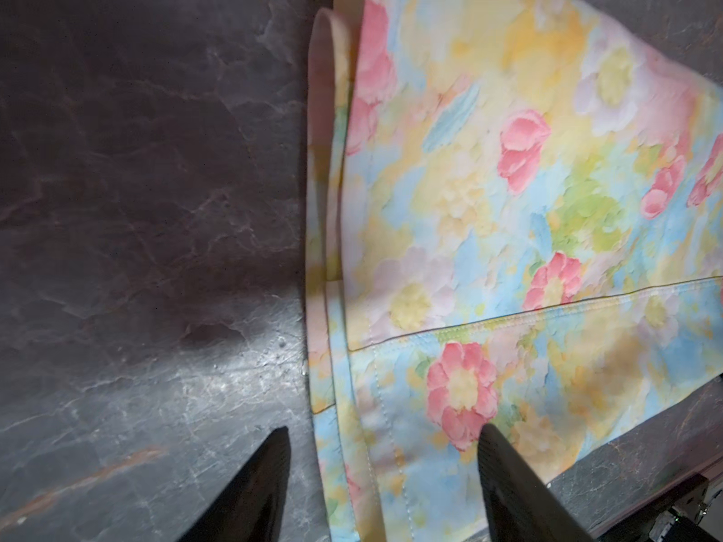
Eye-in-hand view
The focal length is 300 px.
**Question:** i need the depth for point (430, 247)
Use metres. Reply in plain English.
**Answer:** The distance between the lens and point (430, 247) is 0.138 m.

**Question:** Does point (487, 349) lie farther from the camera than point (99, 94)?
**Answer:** Yes

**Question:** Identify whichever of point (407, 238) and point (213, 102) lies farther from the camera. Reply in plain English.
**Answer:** Of point (407, 238) and point (213, 102), the one farther from the camera is point (407, 238).

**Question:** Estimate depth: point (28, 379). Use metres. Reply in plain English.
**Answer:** The scene depth at point (28, 379) is 0.110 m.

